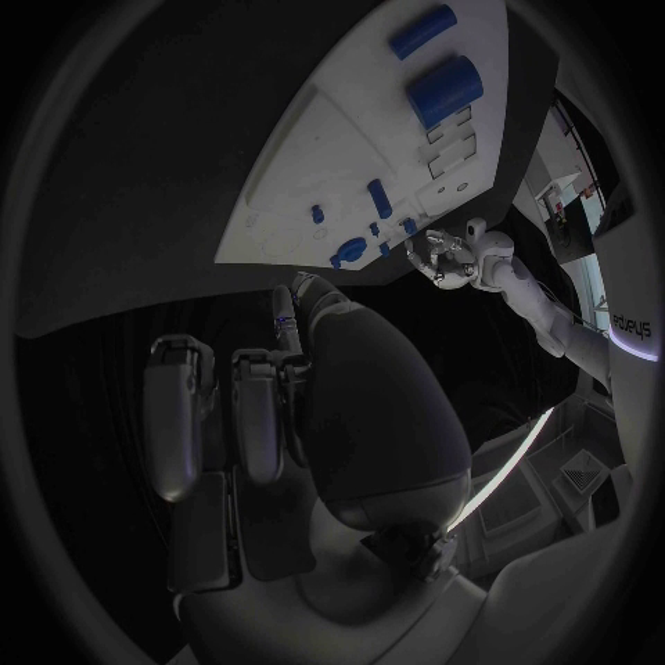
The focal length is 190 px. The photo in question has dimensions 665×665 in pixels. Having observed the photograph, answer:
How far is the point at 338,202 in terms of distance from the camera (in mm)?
206

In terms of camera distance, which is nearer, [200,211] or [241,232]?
[200,211]

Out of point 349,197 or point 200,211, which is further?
point 349,197

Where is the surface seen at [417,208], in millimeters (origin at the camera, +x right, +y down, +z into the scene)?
(163, -180, 286)

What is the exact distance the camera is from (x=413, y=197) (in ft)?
0.840

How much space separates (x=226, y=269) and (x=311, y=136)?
0.220 meters

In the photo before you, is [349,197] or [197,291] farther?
[197,291]

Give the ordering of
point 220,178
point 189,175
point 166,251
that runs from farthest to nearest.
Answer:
1. point 166,251
2. point 220,178
3. point 189,175

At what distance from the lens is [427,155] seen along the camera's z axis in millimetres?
159

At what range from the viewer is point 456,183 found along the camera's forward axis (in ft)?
0.742

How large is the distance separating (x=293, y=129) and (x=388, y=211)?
0.123m

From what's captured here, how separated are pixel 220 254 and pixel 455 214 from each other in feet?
1.625

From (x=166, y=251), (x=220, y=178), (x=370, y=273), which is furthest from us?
(x=370, y=273)

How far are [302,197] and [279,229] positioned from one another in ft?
0.225

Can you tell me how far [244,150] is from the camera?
0.404ft

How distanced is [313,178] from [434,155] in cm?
14.3

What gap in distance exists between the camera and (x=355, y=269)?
50.1 centimetres

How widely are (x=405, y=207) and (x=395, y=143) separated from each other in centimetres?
12.9

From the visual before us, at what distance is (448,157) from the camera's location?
0.524 feet

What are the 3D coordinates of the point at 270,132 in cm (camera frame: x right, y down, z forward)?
(-4.9, -13.7, 12.0)

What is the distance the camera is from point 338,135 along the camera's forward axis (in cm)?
12.3

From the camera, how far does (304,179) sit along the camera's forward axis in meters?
0.155

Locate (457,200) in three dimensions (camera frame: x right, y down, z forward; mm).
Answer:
(261, -212, 283)
